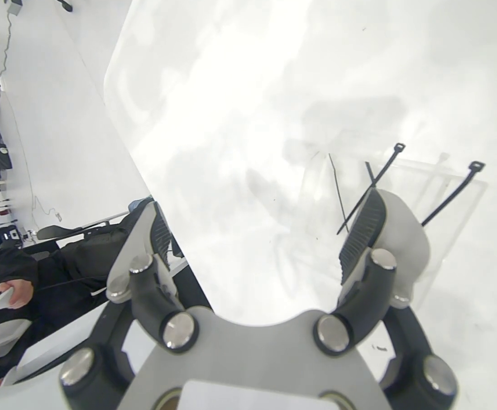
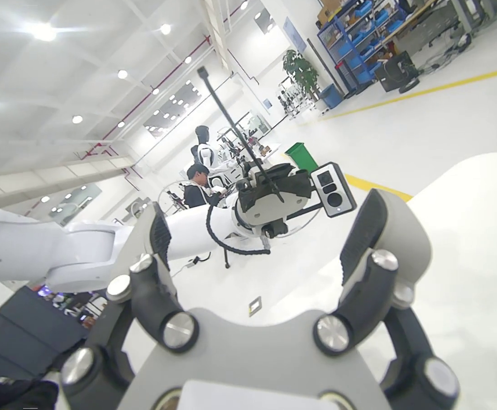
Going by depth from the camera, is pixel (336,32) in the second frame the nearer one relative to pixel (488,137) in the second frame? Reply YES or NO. NO
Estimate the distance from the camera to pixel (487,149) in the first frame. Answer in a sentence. It's 11.4 cm away.
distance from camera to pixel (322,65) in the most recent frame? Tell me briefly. 408.5 cm from the camera.
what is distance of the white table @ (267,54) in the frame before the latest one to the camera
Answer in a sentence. I'd estimate 16.7 cm.
